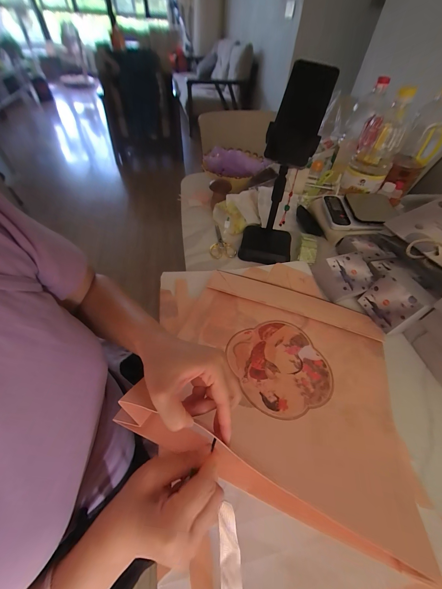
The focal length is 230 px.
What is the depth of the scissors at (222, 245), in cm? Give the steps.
Edge pixels: (215, 226), (236, 254)
Actual size across the view ≈ 9.4 cm
Apparent size = √((236 - 215)² + (254 - 226)²) = 35 px
Distance = focal length × actual size / apparent size = 230 × 9.4 / 35 = 61.8 cm
